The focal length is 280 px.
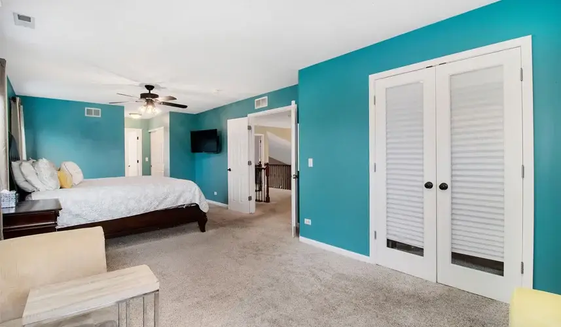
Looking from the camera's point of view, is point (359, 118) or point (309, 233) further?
point (309, 233)

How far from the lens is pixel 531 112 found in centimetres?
214

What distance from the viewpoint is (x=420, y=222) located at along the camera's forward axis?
9.10ft

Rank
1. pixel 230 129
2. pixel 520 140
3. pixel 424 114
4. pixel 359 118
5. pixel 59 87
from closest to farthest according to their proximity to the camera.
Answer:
pixel 520 140, pixel 424 114, pixel 359 118, pixel 59 87, pixel 230 129

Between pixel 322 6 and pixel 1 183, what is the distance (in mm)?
3416

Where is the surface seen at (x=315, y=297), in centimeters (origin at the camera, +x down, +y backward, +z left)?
(115, -237, -30)

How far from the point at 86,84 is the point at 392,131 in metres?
4.88

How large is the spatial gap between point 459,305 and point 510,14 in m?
2.38

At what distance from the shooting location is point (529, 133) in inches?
84.6

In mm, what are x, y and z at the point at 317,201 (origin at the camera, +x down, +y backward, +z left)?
(522, -3771, -509)

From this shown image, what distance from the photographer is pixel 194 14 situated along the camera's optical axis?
2.41 metres

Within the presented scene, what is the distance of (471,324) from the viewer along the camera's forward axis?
6.51ft

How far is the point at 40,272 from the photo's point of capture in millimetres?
1504

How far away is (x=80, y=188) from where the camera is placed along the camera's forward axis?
3.57 metres

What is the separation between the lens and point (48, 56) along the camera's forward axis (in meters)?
3.36

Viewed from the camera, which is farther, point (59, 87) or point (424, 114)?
point (59, 87)

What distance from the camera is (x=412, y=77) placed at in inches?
110

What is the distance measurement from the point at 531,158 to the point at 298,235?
2951mm

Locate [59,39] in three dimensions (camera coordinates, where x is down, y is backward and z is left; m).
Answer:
(-1.29, -2.88, 2.30)

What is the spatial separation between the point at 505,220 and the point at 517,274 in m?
0.43

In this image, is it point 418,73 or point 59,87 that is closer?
point 418,73

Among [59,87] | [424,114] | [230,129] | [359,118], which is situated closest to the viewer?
[424,114]

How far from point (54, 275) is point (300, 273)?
2.04 meters
